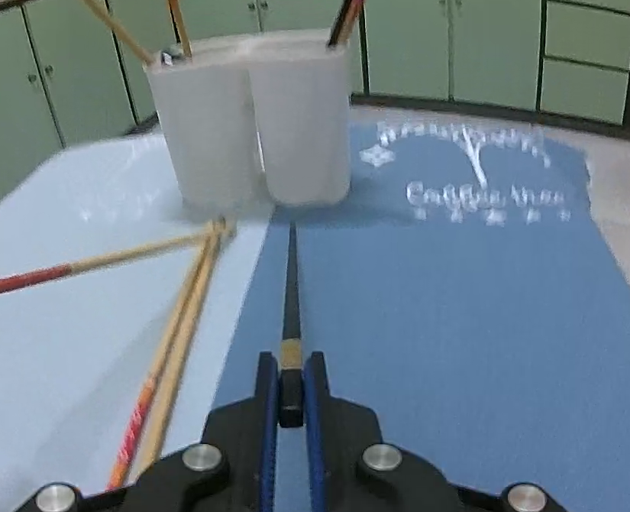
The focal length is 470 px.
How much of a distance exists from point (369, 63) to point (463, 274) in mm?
1774

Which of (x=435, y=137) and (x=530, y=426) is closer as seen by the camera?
(x=530, y=426)

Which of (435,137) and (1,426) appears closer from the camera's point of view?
(1,426)

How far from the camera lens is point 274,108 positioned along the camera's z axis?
0.319 meters

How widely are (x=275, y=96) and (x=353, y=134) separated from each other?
0.549 ft

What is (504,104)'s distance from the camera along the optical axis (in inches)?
68.24

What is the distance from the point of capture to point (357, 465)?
0.077 metres

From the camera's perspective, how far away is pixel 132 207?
0.388 metres

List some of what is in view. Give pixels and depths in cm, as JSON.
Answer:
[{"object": "counter", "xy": [479, 364], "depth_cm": 22.9}]

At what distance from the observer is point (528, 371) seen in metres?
0.221

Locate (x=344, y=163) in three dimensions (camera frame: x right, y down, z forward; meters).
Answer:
(0.022, -0.070, 0.351)

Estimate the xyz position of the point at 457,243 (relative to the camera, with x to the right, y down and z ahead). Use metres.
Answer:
(0.098, -0.009, 0.312)

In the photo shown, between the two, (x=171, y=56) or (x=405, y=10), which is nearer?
(x=171, y=56)

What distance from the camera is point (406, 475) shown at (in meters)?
0.073

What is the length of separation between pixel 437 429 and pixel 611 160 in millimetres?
1679

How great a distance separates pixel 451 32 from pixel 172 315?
1.757m

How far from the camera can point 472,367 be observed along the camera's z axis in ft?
0.746

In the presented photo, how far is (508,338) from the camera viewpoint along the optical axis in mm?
240
